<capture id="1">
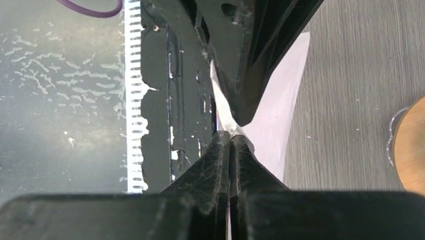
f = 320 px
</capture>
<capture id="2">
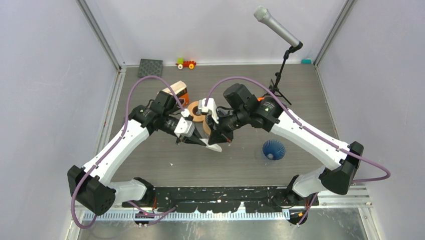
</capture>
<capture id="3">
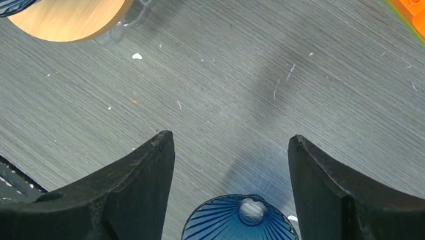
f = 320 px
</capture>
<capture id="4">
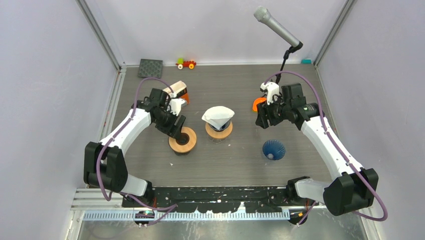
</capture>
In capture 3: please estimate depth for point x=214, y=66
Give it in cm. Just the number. 30.7
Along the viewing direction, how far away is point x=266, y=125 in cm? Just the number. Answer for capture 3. 30.6
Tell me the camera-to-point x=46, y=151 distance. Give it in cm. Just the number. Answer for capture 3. 37.0
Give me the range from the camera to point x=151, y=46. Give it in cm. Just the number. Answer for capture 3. 31.8
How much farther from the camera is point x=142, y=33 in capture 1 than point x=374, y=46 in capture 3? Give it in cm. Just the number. 17.7
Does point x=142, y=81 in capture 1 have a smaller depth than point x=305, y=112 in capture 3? no
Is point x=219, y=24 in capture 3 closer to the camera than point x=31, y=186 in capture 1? yes
